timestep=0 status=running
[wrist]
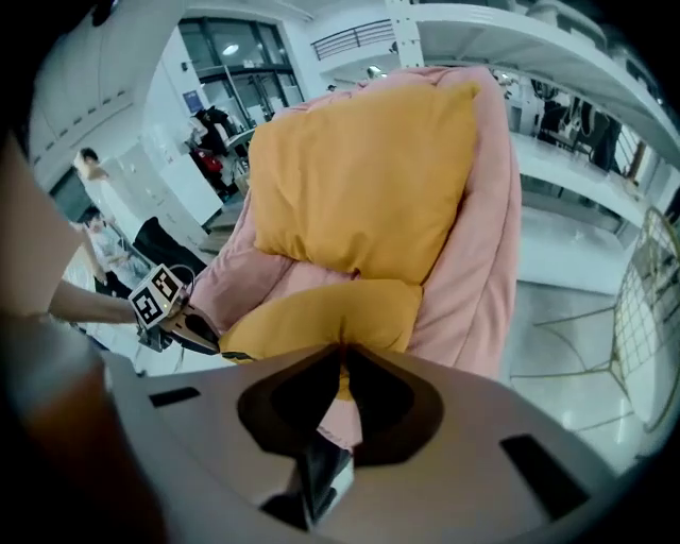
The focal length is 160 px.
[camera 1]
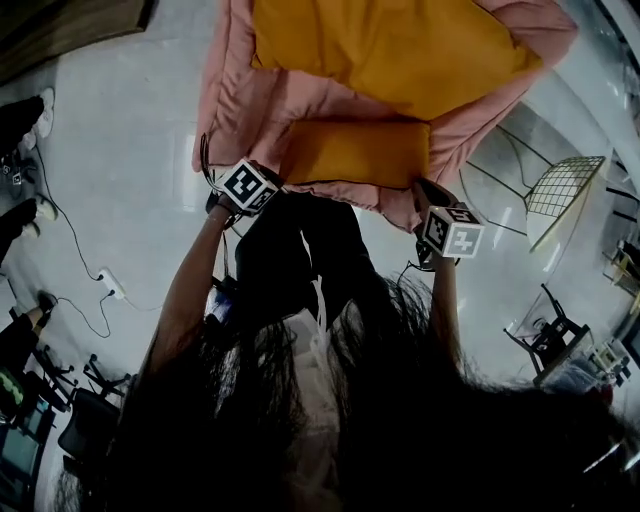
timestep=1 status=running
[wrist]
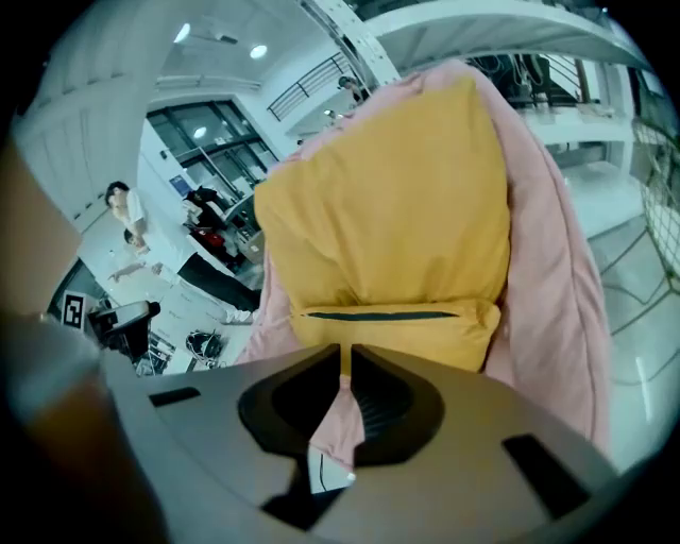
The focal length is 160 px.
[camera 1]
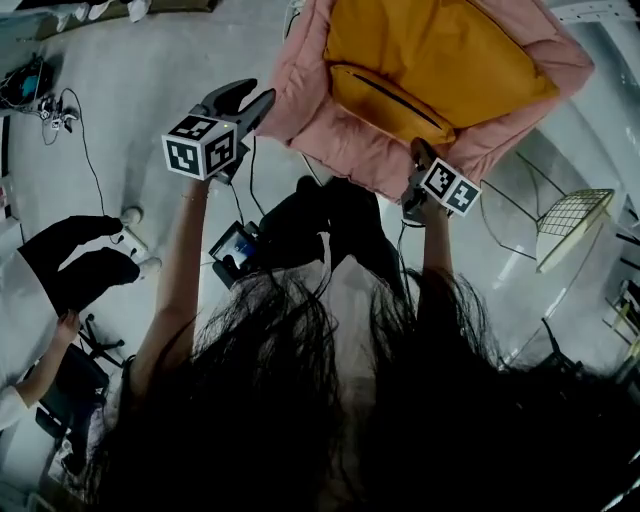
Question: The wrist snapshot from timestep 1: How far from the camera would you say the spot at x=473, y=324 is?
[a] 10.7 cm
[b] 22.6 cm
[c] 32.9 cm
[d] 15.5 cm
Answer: d

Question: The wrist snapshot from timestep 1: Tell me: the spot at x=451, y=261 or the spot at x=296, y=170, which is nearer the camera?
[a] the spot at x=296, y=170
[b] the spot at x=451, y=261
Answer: b

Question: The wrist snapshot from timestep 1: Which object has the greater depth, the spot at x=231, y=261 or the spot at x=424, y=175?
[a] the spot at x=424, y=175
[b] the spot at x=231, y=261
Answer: b

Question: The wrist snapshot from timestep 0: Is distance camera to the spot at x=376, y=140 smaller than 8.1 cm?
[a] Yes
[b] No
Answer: b

